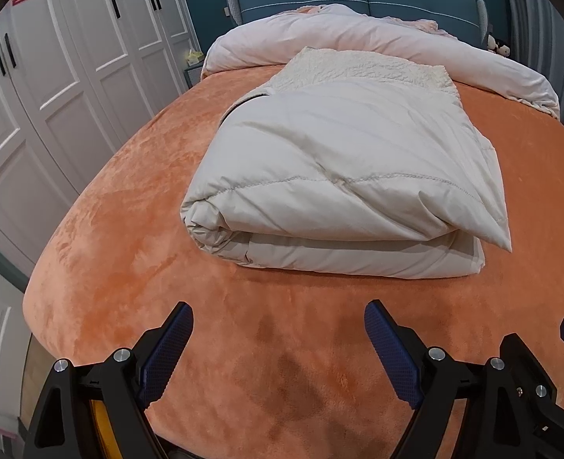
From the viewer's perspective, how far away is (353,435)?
0.112 meters

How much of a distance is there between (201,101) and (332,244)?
0.634 m

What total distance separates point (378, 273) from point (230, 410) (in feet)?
0.496

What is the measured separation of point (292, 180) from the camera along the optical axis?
0.131 metres

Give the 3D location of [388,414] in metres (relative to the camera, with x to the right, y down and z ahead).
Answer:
(0.075, 0.125, 0.116)

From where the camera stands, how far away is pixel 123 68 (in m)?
0.965

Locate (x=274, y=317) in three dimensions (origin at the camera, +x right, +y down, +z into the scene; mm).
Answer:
(-6, 69, 181)

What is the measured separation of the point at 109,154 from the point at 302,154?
1.386 m

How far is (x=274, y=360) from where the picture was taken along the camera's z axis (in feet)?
0.519

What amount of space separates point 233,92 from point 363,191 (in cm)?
63.6

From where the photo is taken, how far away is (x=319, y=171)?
0.131 metres

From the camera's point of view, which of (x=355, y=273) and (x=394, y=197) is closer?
(x=394, y=197)

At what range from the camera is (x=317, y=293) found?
0.188 m

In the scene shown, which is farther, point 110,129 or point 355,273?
point 110,129

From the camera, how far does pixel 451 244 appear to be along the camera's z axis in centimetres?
15.1

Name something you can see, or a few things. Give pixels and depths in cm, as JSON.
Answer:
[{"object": "orange bed cover", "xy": [128, 228], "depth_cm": 28.4}, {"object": "cream padded coat", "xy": [339, 181], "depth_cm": 12.7}]

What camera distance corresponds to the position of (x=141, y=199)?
322mm

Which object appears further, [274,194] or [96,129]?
[96,129]
